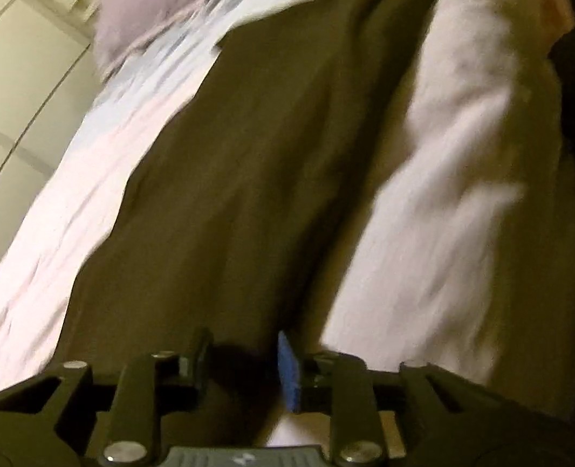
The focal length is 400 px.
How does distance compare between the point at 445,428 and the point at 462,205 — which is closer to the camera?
the point at 445,428

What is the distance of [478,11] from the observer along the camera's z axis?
225 millimetres

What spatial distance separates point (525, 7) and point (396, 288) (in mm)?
266

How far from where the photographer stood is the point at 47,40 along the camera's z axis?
5.859 feet

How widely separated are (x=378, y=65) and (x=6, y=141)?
2190 millimetres

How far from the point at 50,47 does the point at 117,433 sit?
2439 millimetres

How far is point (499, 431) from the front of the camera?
6.3cm

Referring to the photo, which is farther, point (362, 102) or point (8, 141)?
point (8, 141)

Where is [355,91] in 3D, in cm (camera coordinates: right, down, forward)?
(4.2, -8.5, 22.7)

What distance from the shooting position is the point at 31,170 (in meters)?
1.834

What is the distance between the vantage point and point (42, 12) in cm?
172.6

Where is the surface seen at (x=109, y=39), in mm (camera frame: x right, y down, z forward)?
(-582, -666, 1138)

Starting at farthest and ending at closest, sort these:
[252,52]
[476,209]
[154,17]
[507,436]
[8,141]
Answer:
[8,141], [154,17], [252,52], [476,209], [507,436]

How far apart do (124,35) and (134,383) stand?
131.7 cm

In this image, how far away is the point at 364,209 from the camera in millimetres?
192

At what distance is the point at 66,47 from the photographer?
1871 millimetres

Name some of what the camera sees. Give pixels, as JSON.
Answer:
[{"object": "dark garment", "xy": [253, 155]}, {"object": "bed", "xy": [63, 197]}]

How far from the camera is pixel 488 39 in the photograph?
0.704ft
